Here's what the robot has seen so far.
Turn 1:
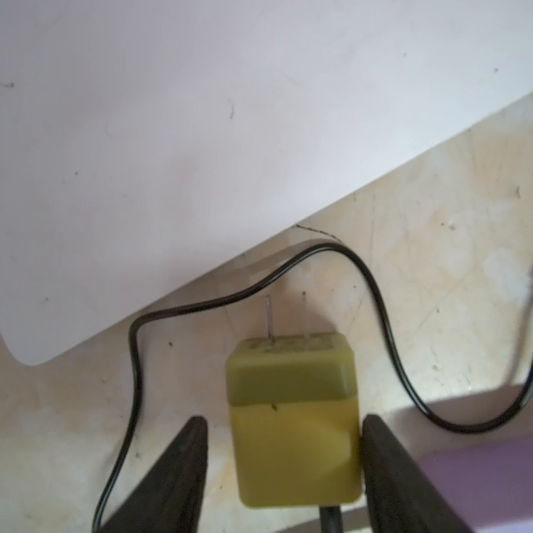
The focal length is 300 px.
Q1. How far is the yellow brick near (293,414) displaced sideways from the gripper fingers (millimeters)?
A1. 4 mm right.

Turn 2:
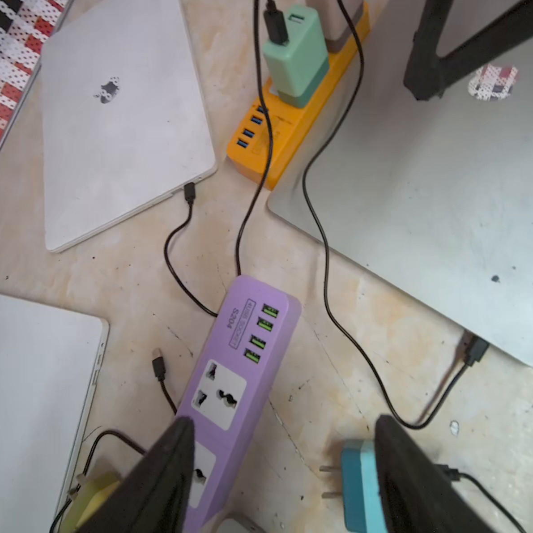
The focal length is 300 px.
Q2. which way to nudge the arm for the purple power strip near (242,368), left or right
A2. Left.

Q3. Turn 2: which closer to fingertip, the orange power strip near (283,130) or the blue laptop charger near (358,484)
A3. The blue laptop charger.

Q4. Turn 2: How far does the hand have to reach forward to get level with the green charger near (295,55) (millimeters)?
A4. ~175 mm.

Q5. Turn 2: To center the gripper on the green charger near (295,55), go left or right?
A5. Right.

